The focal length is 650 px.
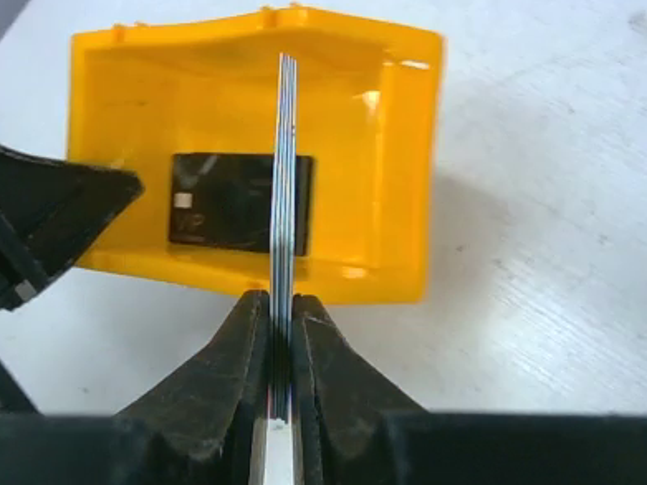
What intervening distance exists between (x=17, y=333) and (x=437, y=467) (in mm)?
519

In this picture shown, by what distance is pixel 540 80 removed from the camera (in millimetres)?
402

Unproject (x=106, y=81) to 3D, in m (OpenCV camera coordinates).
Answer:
(-0.112, -0.083, 0.328)

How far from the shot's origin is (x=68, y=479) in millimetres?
31

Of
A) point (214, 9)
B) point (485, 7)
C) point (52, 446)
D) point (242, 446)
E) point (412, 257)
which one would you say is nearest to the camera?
point (52, 446)

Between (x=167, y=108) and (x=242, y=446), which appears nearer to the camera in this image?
(x=242, y=446)

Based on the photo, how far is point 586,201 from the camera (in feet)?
1.223

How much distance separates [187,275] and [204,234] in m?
0.073

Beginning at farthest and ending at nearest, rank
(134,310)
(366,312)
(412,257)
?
1. (134,310)
2. (366,312)
3. (412,257)

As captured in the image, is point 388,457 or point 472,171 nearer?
point 388,457

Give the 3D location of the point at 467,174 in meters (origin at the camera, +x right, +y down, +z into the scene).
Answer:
(0.087, -0.042, 0.401)

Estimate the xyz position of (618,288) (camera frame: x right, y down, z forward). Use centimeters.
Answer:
(15.7, 2.5, 35.5)

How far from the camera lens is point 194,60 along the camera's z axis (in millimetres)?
317

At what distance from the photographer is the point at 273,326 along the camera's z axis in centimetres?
12.9

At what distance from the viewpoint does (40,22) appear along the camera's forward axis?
58.1 centimetres

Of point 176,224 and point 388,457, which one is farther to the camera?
point 176,224

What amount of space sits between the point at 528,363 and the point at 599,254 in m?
0.071

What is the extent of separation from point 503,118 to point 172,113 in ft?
0.655

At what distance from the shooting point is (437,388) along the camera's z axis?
0.373 meters

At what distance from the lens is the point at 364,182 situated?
32.6 centimetres

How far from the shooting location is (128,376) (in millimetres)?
444

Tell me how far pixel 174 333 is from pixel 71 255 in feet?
0.491

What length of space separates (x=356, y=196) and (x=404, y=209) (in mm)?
56
